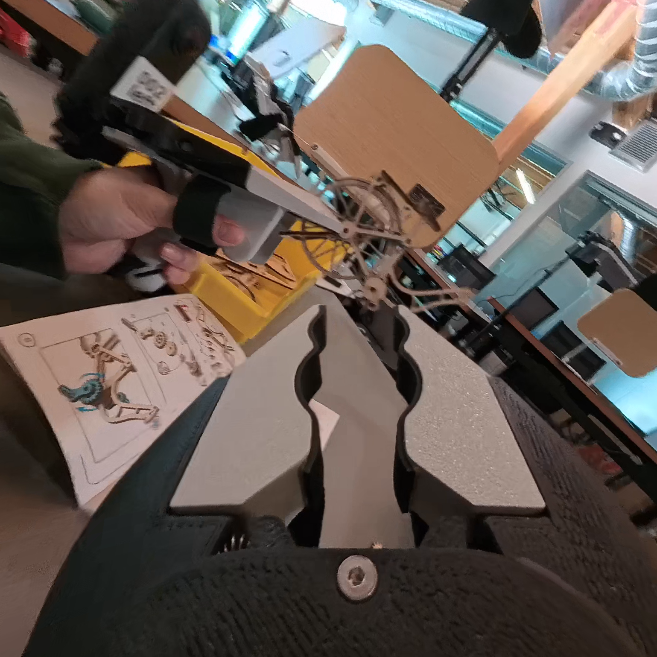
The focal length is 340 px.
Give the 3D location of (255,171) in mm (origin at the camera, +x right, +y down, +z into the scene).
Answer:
(-42, -93, 212)

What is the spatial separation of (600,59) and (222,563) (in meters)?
3.658

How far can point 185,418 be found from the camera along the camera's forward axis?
0.279 feet

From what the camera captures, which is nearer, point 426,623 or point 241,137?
point 426,623

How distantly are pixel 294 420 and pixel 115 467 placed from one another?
151 millimetres

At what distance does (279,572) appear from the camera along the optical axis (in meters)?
0.050

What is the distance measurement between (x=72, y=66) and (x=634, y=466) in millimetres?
1920

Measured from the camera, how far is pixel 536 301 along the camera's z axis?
2.358m

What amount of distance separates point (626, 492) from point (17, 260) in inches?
165.15

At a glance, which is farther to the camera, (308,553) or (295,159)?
(295,159)

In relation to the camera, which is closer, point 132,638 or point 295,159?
point 132,638

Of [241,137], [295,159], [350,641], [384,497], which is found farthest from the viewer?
[295,159]

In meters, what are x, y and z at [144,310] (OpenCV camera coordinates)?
(-0.115, -0.011, 0.232)

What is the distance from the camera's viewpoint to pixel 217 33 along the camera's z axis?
459.0cm

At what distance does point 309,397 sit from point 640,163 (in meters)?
4.491

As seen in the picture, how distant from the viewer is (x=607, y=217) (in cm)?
340.9

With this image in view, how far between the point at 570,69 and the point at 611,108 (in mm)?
1375

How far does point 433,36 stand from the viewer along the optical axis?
4949mm

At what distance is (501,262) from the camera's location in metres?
3.845

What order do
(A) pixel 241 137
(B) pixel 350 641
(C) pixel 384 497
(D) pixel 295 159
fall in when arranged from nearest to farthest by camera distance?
1. (B) pixel 350 641
2. (C) pixel 384 497
3. (A) pixel 241 137
4. (D) pixel 295 159

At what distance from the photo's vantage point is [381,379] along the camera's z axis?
50.1cm

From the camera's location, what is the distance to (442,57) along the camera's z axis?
479.6 centimetres

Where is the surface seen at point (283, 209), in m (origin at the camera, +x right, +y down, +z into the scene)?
(-0.027, -0.075, 0.225)
